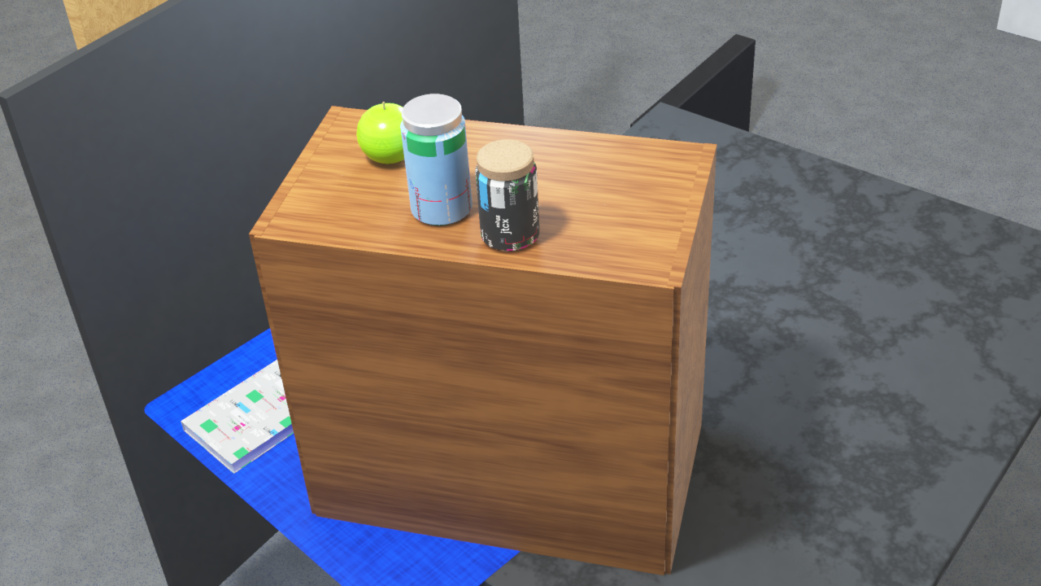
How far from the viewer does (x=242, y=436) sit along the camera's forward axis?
6.559 ft

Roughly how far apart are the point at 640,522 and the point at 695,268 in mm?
351

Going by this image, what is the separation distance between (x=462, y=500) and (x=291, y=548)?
103.4 cm

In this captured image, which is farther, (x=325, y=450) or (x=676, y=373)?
(x=325, y=450)

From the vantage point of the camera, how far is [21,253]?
3519 millimetres

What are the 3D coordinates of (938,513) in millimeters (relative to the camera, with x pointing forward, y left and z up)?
(1854, -574, -302)

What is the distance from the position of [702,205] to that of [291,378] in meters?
0.565

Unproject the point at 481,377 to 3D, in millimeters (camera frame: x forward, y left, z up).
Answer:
(1637, 48, -102)

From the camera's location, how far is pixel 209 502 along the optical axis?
2545 mm

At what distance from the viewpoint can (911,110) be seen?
12.558 ft

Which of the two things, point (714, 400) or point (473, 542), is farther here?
point (714, 400)

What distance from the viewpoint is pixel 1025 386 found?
203.1 cm

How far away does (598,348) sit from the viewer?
1.558 meters

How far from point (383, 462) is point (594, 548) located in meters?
0.303

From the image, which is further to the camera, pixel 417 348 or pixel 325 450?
pixel 325 450

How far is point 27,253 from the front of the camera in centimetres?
351.7

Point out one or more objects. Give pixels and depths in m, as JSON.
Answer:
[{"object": "jar", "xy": [436, 159], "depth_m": 1.512}]

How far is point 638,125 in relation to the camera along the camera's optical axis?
2.616m
